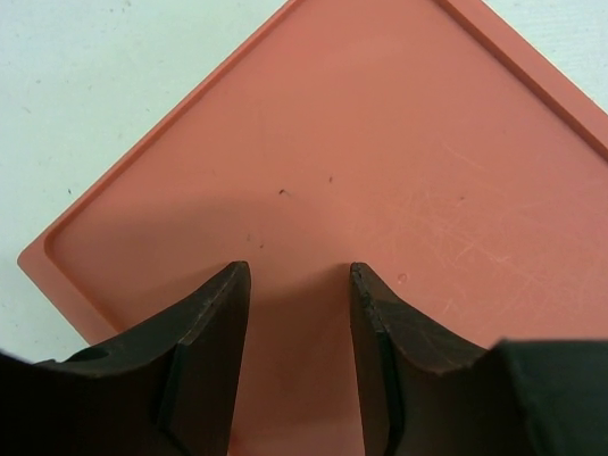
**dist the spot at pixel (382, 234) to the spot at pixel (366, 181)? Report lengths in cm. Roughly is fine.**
2

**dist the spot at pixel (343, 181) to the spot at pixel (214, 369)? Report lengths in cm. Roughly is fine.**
8

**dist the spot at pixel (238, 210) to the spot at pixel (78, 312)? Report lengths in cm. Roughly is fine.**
7

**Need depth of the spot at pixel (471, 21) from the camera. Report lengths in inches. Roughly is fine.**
6

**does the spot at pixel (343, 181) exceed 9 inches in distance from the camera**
no

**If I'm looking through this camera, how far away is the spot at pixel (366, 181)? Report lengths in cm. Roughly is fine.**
15

